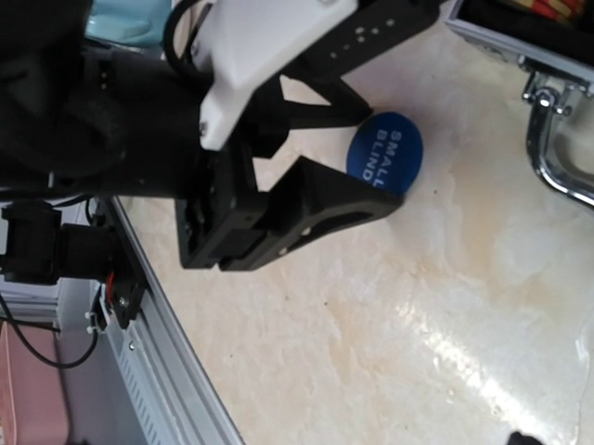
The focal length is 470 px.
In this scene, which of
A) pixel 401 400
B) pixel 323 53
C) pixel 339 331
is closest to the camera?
pixel 323 53

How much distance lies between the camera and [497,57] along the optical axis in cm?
18.9

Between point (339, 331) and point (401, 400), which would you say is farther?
point (339, 331)

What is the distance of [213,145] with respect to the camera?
0.546ft

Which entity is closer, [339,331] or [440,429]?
[440,429]

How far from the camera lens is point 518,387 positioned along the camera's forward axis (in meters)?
0.174

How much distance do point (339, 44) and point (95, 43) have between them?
0.409 meters

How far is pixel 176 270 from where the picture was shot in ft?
1.373

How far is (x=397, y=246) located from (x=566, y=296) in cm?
8.7

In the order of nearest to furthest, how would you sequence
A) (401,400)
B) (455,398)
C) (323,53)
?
(323,53) → (455,398) → (401,400)

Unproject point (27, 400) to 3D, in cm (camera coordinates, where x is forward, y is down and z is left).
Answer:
(62.1, 26.2, 39.1)

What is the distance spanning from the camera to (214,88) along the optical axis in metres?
0.163

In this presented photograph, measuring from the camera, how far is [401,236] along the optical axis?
0.755 ft

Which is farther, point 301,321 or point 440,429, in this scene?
point 301,321

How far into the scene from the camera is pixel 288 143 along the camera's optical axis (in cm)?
31.1

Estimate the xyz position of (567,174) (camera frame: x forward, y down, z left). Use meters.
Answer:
(0.163, -0.018, -0.104)

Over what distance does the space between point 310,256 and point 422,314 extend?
8.6 centimetres

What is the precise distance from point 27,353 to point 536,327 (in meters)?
0.745

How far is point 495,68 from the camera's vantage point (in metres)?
0.198

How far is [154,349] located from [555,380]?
14.40 inches

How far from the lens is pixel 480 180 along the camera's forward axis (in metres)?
0.200

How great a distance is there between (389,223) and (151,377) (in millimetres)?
302

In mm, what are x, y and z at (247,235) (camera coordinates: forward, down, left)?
(182, 5, 17)
